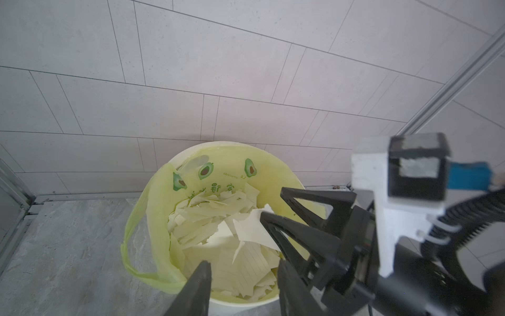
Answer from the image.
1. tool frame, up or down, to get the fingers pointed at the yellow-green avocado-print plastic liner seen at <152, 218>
Down
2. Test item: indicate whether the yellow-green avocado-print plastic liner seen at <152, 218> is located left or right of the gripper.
Left
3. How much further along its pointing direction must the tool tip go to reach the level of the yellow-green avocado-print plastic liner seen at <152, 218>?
0.131 metres
